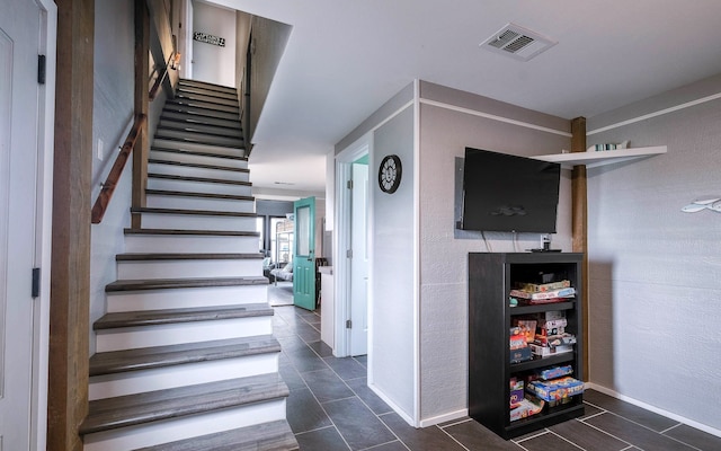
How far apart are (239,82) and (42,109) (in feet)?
16.3

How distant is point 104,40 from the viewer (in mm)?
2045

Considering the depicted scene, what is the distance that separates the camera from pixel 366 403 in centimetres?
263

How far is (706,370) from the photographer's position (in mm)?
2242

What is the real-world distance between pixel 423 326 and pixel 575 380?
3.95ft

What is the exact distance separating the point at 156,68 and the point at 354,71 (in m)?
2.89

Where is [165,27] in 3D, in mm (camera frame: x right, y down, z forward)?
(-2232, -2258, 3881)

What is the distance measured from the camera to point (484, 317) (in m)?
2.36

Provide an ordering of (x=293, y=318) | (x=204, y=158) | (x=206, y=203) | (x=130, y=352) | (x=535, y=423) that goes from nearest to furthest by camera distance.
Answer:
(x=130, y=352) < (x=535, y=423) < (x=206, y=203) < (x=204, y=158) < (x=293, y=318)

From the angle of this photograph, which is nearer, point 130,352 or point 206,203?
point 130,352

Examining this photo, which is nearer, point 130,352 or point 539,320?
point 130,352

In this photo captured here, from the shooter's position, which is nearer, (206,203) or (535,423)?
(535,423)

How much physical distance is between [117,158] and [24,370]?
1419 mm

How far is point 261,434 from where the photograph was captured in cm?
179

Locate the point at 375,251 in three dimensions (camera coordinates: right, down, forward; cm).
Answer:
(13, 22, 286)

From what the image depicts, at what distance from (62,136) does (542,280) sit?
2.96 m

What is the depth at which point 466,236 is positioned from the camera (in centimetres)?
254

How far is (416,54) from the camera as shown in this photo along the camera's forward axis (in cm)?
207

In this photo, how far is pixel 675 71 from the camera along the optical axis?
224cm

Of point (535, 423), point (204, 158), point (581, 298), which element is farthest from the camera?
point (204, 158)

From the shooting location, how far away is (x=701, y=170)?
232 centimetres

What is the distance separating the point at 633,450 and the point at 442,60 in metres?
2.64

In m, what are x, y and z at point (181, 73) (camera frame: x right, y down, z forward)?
(-3.52, -2.99, 6.70)
